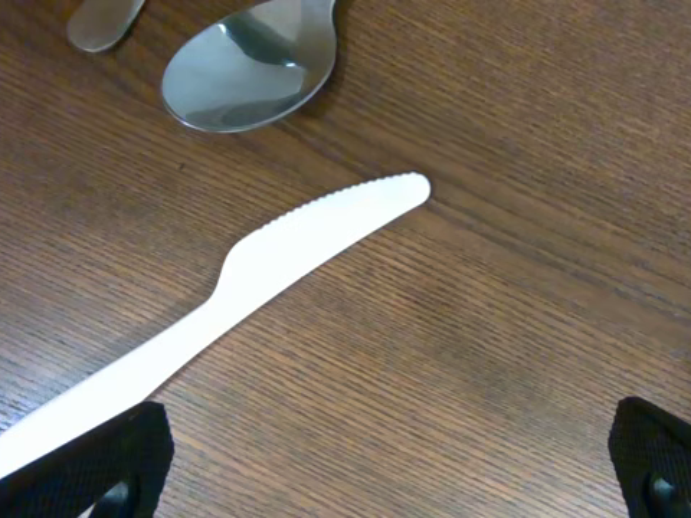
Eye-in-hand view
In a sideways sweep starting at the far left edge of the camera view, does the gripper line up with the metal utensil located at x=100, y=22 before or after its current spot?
Before.
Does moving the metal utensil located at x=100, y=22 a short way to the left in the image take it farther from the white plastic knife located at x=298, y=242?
Yes.
